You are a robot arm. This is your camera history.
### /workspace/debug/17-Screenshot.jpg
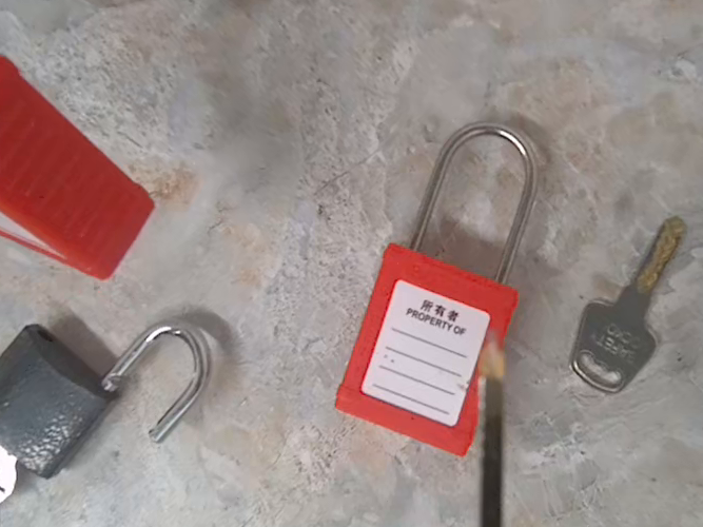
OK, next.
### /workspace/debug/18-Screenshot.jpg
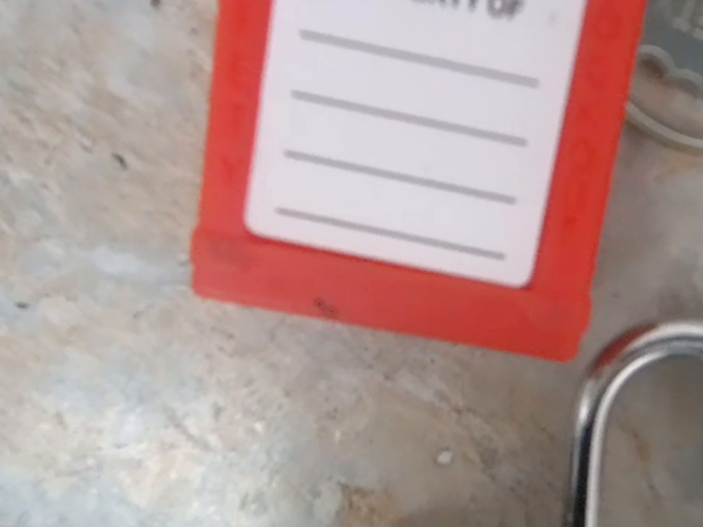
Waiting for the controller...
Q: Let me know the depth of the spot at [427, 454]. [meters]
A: Roughly 0.091 m from the viewpoint.
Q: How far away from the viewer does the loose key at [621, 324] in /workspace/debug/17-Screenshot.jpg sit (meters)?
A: It's roughly 0.202 m from the lens.
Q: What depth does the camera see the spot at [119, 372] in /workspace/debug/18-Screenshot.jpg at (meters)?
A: Maybe 0.096 m.
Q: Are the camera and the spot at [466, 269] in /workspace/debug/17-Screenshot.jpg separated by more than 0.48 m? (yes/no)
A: No.
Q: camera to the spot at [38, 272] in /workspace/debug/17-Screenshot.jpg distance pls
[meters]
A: Roughly 0.236 m.
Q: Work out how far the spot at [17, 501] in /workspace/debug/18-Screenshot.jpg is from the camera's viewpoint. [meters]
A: I'd estimate 0.101 m.
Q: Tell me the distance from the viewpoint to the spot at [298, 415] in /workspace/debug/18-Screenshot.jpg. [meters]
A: Roughly 0.093 m.
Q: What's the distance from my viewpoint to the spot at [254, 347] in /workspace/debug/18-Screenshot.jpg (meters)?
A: Around 0.093 m.
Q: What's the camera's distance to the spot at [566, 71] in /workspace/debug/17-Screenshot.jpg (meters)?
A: About 0.211 m.
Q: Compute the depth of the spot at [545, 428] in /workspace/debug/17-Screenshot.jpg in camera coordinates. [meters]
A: Approximately 0.205 m.
